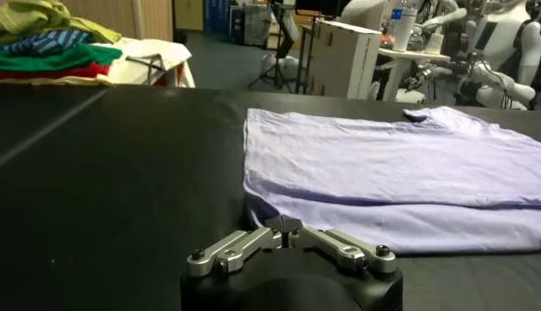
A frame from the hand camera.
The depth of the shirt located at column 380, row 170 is 370 millimeters.
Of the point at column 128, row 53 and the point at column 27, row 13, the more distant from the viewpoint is the point at column 128, row 53.
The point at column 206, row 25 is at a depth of 7321 millimeters.
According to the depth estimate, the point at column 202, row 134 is 420 millimeters from the camera.
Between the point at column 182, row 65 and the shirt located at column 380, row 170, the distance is 984 millimeters.
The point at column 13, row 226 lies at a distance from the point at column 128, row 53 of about 713 millimeters.
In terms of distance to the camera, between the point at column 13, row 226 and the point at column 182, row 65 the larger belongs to the point at column 182, row 65.
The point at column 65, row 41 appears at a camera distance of 577 millimeters.
